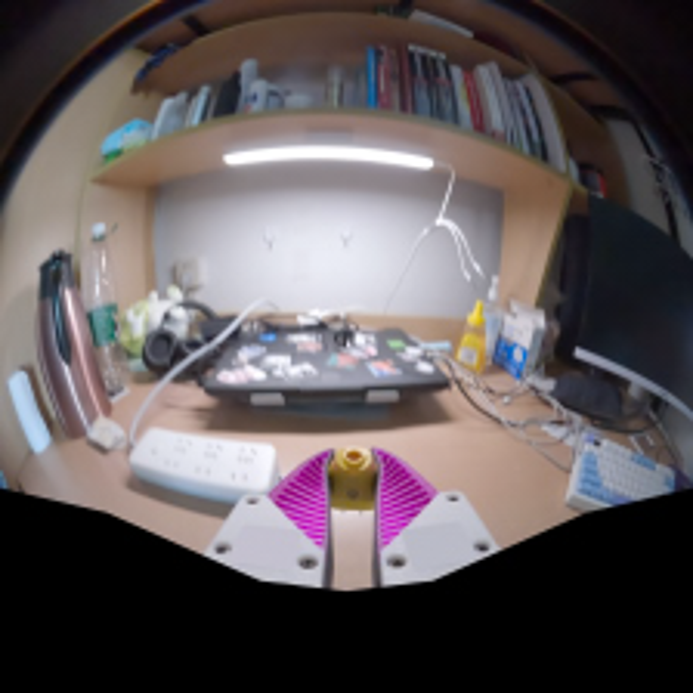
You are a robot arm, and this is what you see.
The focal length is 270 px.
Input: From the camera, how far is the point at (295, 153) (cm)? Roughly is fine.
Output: Looks like 38 centimeters.
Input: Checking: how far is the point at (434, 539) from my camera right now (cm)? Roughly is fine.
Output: The point at (434, 539) sits about 7 centimeters away.
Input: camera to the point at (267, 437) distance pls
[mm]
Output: Approximately 332 millimeters.
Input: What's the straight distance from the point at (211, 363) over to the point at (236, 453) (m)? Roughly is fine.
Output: About 0.25 meters apart.
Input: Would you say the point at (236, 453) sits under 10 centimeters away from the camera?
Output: no
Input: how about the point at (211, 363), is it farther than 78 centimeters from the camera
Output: no
